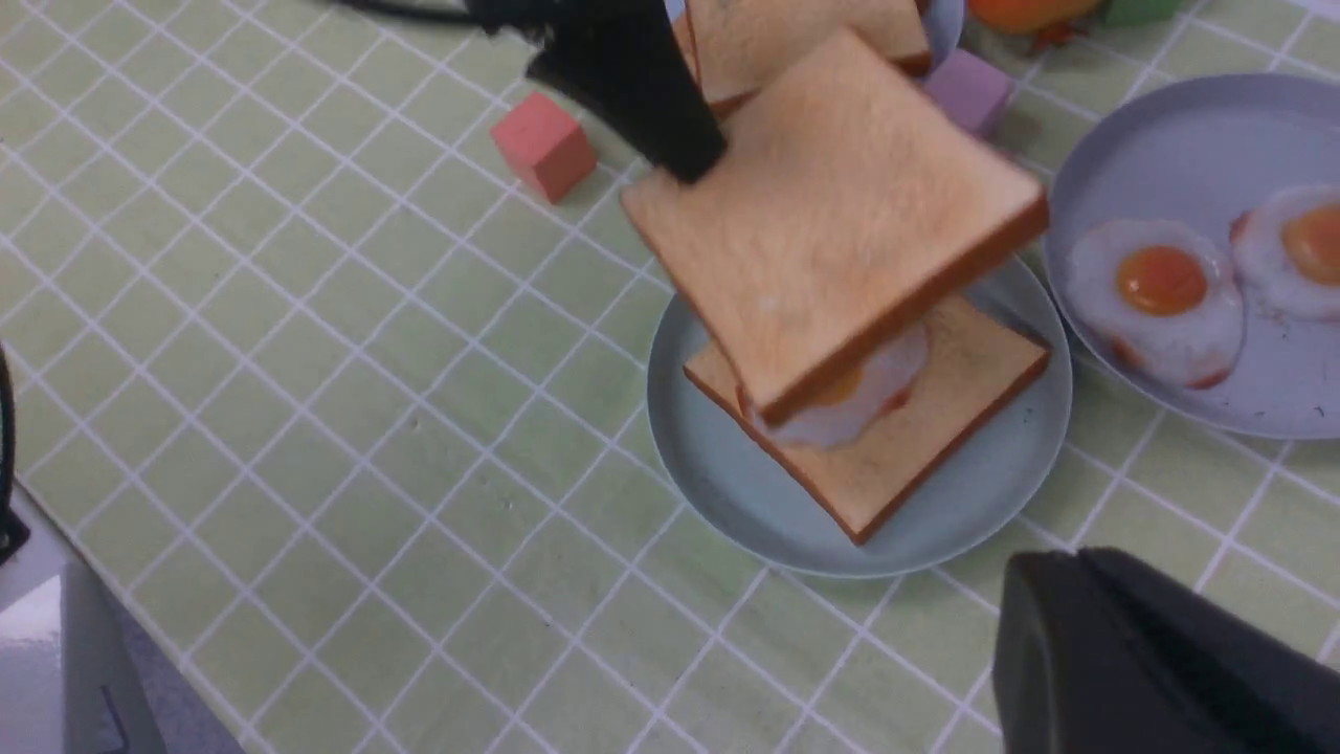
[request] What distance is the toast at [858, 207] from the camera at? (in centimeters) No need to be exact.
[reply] Around 36 centimeters.
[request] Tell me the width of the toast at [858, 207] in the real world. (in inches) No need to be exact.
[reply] Around 5 inches.
